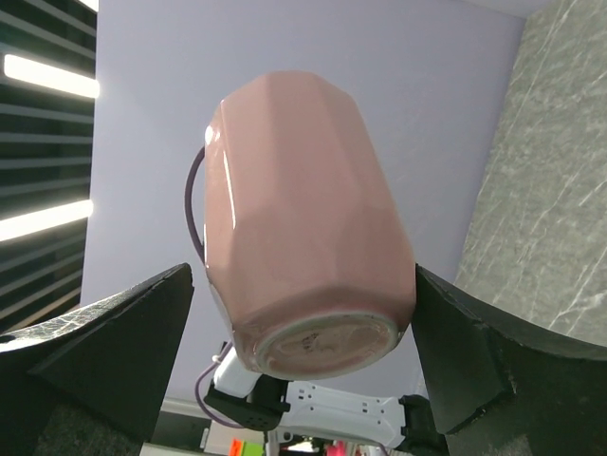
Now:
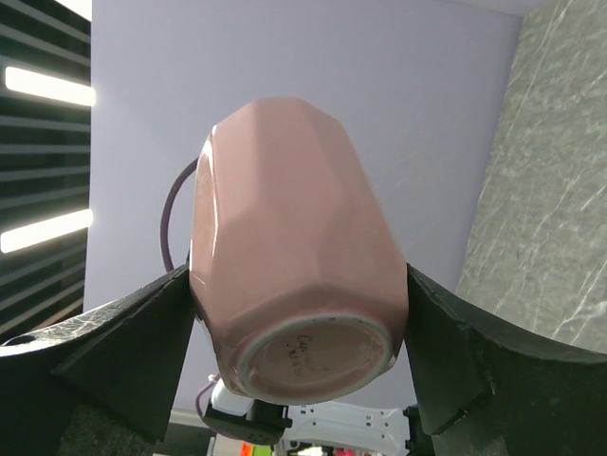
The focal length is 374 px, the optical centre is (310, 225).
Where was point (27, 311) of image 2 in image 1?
[19, 301]
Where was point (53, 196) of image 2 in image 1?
[49, 186]
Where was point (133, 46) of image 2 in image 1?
[139, 34]
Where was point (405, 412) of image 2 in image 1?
[401, 401]
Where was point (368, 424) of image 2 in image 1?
[364, 410]
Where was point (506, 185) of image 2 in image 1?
[506, 183]
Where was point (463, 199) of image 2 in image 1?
[462, 197]
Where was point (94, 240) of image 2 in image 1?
[93, 231]
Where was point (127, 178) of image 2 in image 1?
[129, 166]
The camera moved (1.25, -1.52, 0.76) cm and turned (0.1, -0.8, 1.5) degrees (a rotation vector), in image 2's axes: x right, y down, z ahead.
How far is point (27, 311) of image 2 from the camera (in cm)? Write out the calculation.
In image 1: (19, 301)
Lens distortion: small
With the camera's turn undone = (19, 301) rotated by (-0.1, 0.8, -1.5) degrees = (29, 308)
Parallax in y = 308 - 311 = -3 px, too small to triangulate
Estimated depth: about 243.6 cm
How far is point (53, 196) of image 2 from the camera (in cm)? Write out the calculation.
In image 1: (49, 186)
Lens distortion: small
With the camera's turn undone = (49, 186) rotated by (-0.1, 0.8, -1.5) degrees = (56, 194)
Parallax in x = 56 - 53 = 3 px, too small to triangulate
Estimated depth: about 258.0 cm
